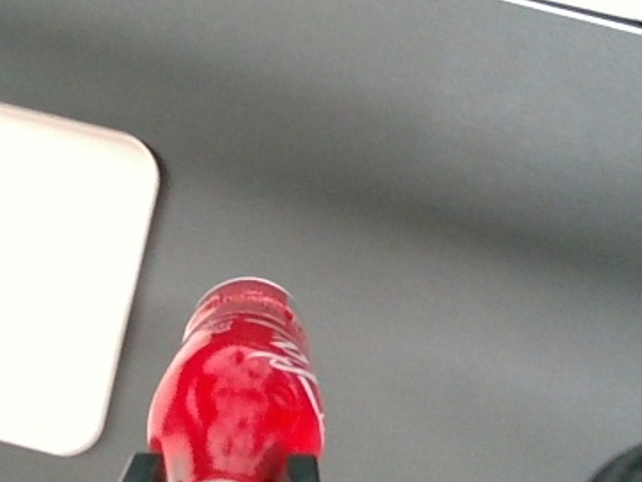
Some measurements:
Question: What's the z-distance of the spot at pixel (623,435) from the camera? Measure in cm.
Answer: about 58.0 cm

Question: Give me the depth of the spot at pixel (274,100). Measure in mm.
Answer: about 555 mm

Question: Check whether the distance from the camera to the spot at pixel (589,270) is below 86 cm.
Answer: yes

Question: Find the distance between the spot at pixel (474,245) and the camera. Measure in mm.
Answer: about 568 mm

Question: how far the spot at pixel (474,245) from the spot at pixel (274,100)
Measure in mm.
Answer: about 201 mm

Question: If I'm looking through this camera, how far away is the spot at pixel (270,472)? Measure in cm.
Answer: about 14.5 cm

